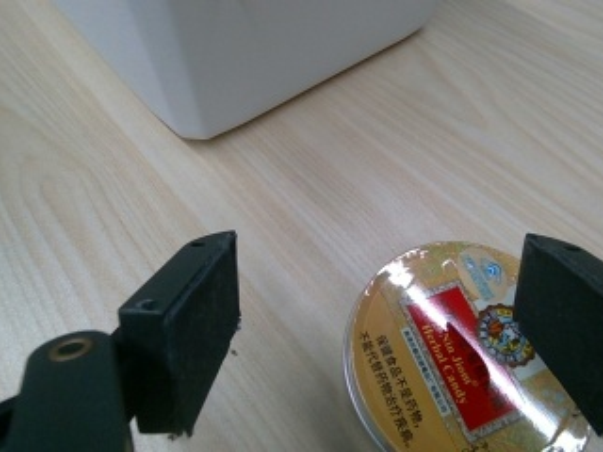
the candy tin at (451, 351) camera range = 0.111 metres
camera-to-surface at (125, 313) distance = 0.065 metres
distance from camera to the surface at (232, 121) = 0.177 metres
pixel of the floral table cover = no floral table cover in this image
